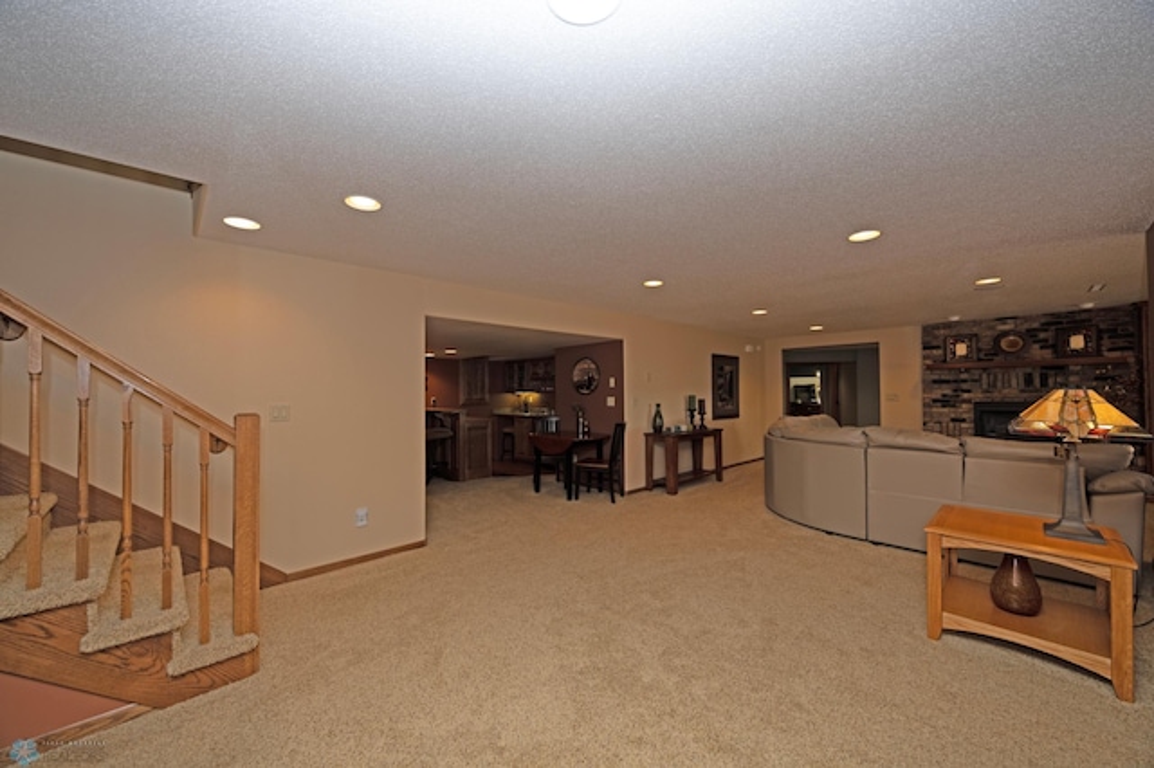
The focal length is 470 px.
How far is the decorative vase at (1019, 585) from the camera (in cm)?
224.6
